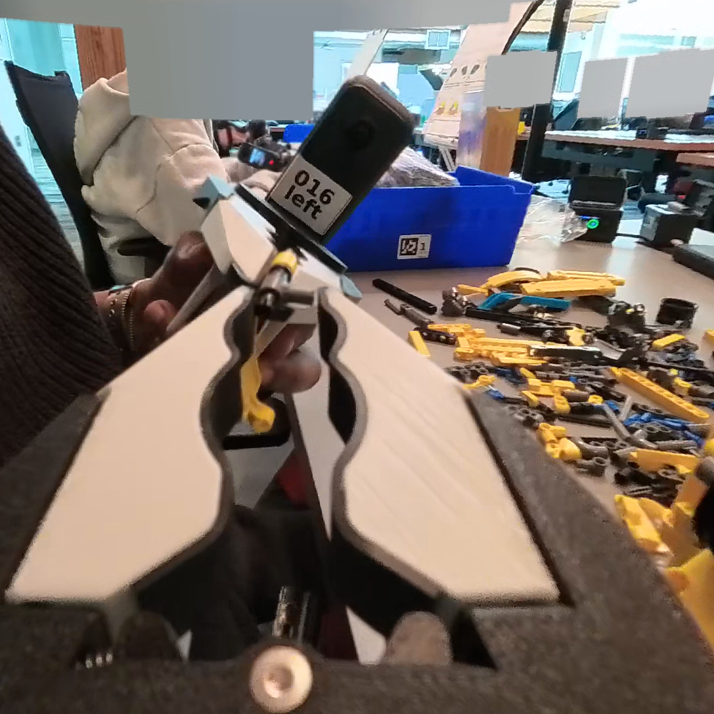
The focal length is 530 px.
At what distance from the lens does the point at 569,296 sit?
573mm

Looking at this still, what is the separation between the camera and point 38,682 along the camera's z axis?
0.052 m

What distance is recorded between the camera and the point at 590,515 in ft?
0.259

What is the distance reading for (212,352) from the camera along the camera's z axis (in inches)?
4.10

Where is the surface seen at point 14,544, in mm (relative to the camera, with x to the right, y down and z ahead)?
(-45, 24, 65)

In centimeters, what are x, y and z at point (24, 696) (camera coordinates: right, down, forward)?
(-3.4, 3.4, 5.0)

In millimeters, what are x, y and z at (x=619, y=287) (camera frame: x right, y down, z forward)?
(273, -77, 604)

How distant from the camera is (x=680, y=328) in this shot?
53.1 centimetres

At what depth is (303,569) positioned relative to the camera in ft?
1.226

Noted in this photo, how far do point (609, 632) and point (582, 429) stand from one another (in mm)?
324

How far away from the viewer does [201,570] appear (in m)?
0.068

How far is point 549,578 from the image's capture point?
70 mm

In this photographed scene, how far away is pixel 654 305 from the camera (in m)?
0.598
